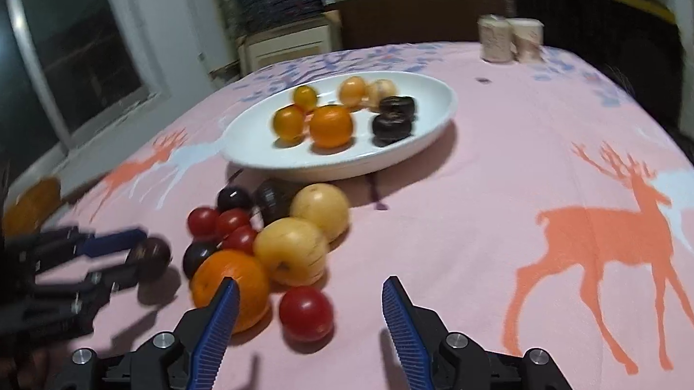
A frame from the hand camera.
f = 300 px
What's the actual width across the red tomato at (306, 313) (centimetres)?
About 2.7 cm, judging by the image.
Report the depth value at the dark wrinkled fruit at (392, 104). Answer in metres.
The camera is 0.283 m from the dark wrinkled fruit at (392, 104).
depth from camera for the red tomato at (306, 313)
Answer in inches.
It's roughly 5.4 in from the lens.
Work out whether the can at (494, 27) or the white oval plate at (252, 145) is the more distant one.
I think the can.
